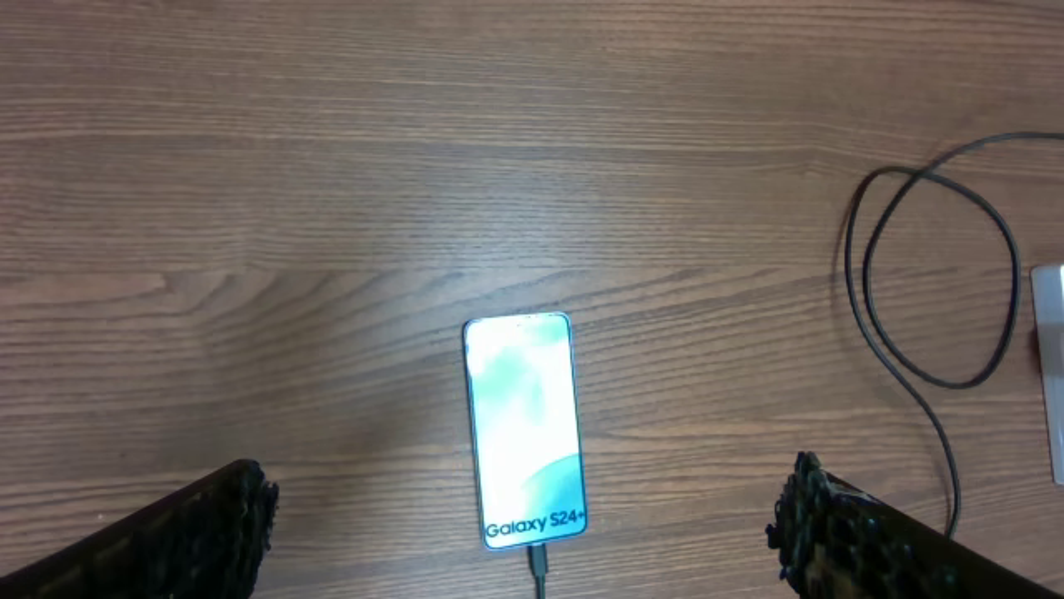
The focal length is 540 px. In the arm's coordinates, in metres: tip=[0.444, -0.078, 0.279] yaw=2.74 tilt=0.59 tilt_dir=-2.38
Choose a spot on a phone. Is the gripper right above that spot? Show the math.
Phone: pixel (519, 346)
Where the gripper would land: (425, 383)
Error right in the picture ~ 0.063 m
Error up in the picture ~ 0.025 m
Picture right, in the arm's axes = (cos(yaw), sin(yaw)) = (cos(2.74), sin(2.74)) = (-0.920, 0.391)
Picture up, in the arm's axes = (-sin(yaw), cos(yaw)) = (-0.391, -0.920)
Move = error right * picture right + error up * picture up = 0.063 * (-0.920, 0.391) + 0.025 * (-0.391, -0.920) = (-0.068, 0.002) m
Goal = tip + move = (0.444, -0.078) + (-0.068, 0.002) = (0.376, -0.076) m
Length of the move = sqrt((-0.068)**2 + 0.002**2) = 0.068 m
Lined up (within 0.02 m)? 0.068 >= 0.02, so no
